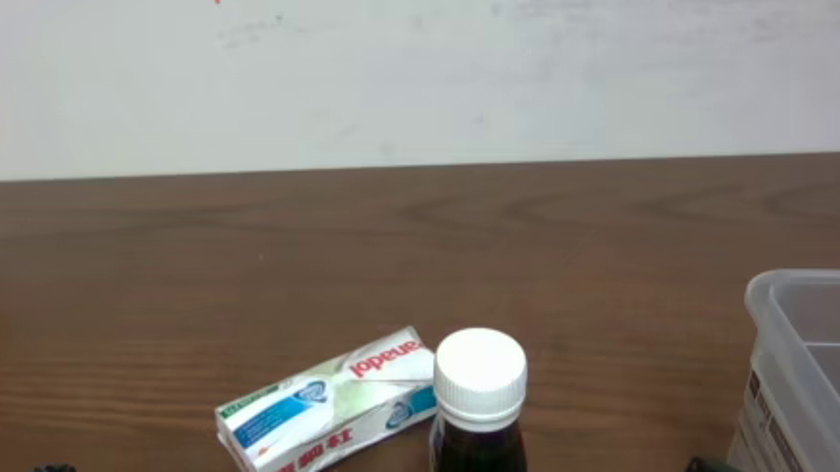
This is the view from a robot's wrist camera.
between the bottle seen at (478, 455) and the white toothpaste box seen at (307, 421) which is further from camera the white toothpaste box
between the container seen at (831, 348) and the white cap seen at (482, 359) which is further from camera the container
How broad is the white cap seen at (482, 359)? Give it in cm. Maybe 2.7 cm.
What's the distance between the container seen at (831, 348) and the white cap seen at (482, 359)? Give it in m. Estimated: 0.166 m.
